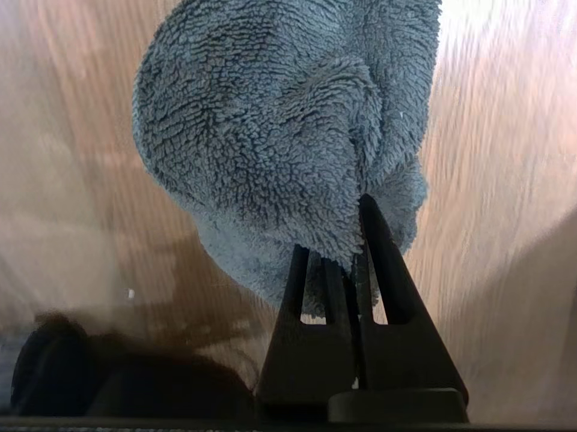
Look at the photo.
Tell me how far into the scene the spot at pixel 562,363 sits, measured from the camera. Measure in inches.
approx. 24.4 inches
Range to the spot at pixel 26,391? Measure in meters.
approx. 0.415 meters
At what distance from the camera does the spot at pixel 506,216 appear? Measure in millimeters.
approx. 465 millimeters
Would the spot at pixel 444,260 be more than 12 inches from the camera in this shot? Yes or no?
yes
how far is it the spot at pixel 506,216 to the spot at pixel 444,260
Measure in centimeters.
approx. 9.4 centimeters
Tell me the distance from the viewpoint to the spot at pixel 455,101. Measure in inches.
approx. 15.4 inches
